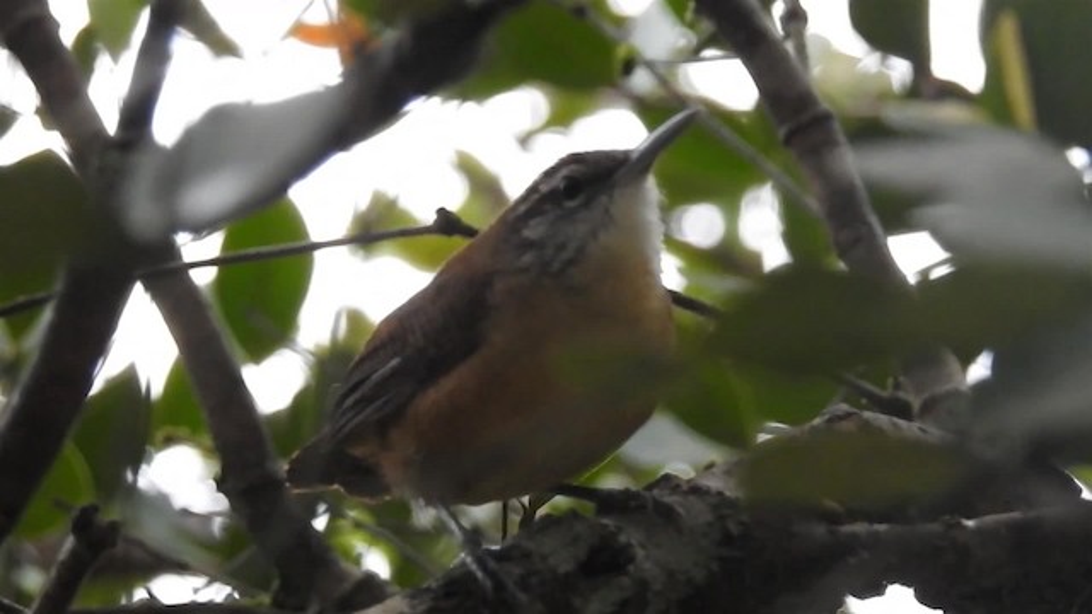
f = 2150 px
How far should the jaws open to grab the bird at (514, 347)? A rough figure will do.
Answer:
roughly 6 centimetres
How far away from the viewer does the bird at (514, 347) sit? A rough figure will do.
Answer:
roughly 53 centimetres
